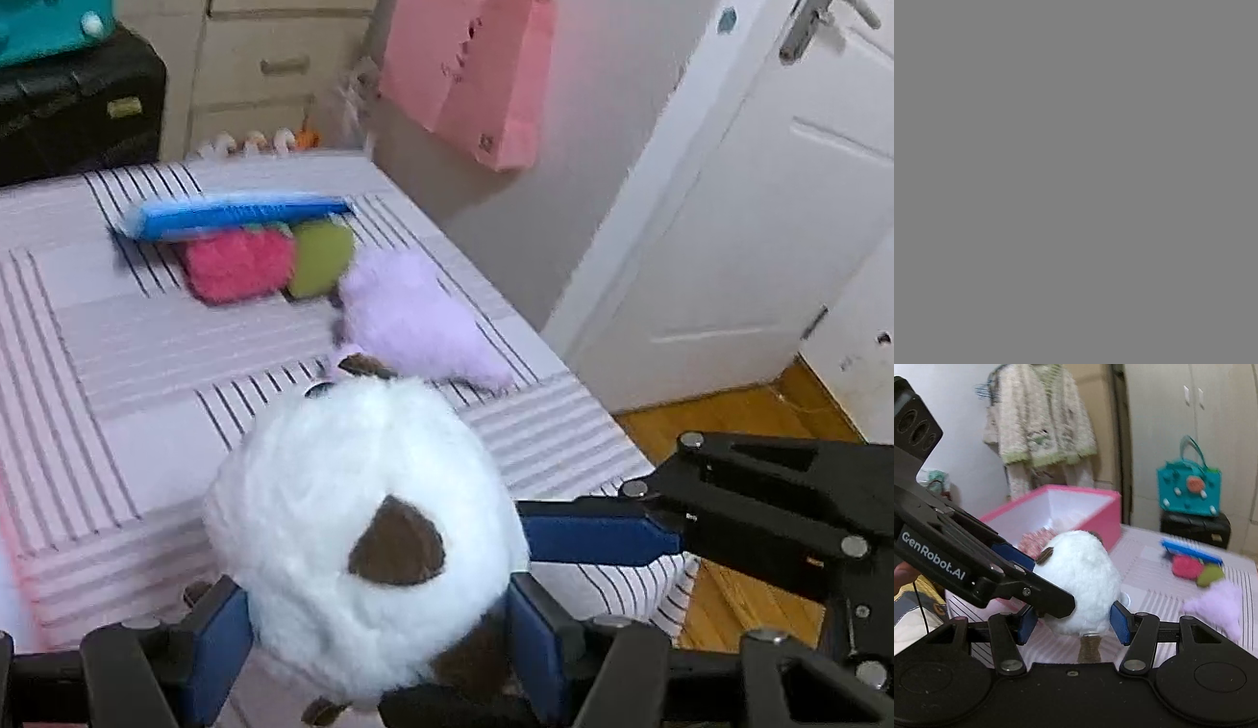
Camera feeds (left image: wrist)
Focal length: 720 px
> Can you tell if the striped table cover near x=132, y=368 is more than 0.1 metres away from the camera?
Yes.
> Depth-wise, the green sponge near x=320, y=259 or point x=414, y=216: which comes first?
The green sponge near x=320, y=259.
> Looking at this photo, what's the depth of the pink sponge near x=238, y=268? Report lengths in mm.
382 millimetres.
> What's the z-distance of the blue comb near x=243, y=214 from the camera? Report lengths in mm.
378 millimetres.
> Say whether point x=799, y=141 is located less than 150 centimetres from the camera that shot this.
Yes.
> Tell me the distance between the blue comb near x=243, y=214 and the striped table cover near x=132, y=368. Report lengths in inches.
4.1 inches.
